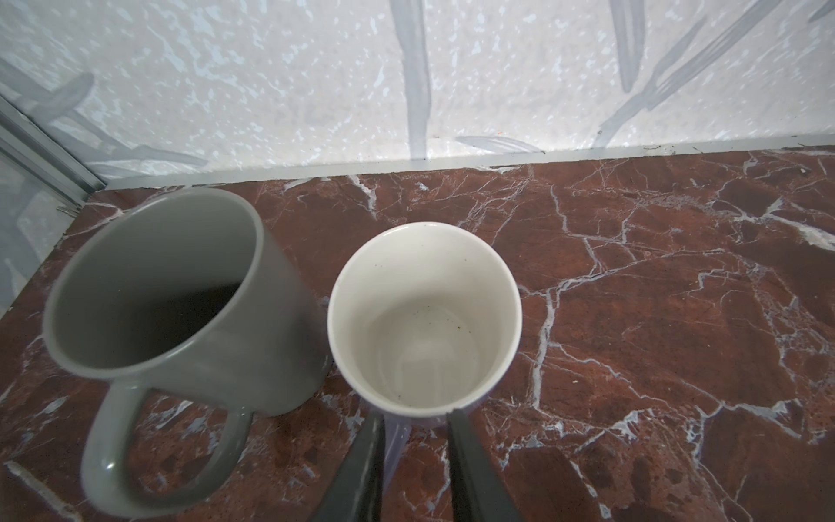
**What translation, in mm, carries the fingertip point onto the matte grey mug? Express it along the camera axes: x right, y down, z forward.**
(-131, -24, 72)

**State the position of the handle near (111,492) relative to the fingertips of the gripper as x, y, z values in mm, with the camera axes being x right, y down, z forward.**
(-100, 21, 3)

